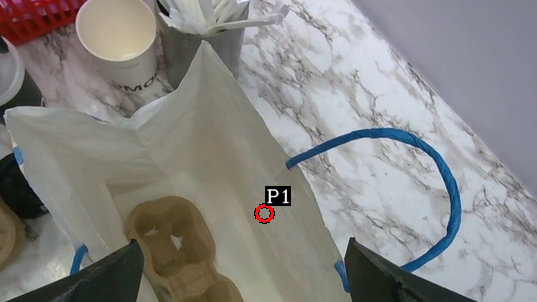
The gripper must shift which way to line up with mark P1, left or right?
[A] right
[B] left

[A]

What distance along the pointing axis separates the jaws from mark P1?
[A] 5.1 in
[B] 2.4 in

[A]

